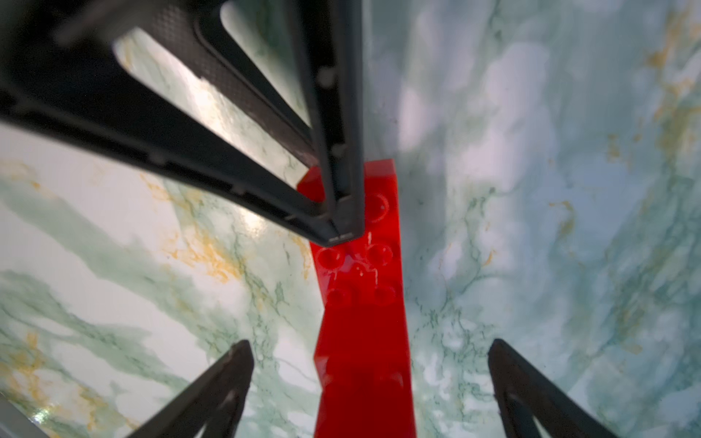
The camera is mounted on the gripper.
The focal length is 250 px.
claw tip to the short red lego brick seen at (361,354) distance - 2cm
